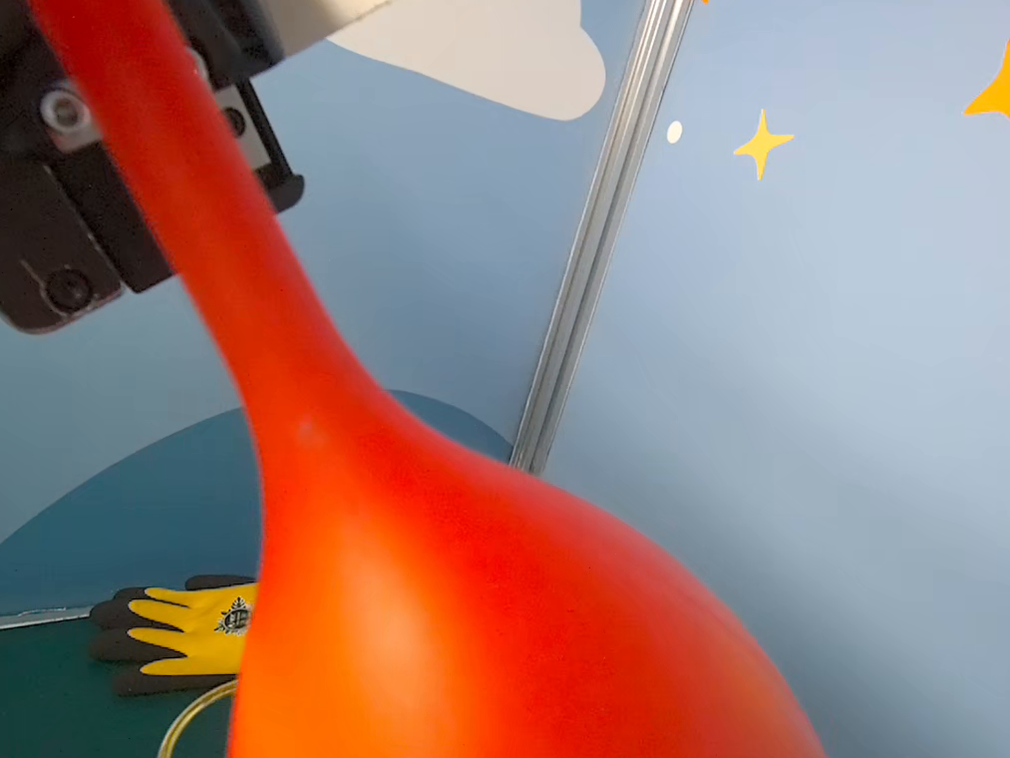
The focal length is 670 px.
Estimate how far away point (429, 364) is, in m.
0.772
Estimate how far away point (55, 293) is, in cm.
12.1
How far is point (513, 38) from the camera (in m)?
0.642
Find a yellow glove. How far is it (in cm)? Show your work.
Pixel: (174, 632)
Opposite edges: (170, 590), (179, 688)
Apparent size = √((179 - 170)² + (688 - 590)²) = 98 px
True size ≈ 9.2 cm
Distance = focal length · true size / apparent size = 670 · 9.2 / 98 = 62.9 cm
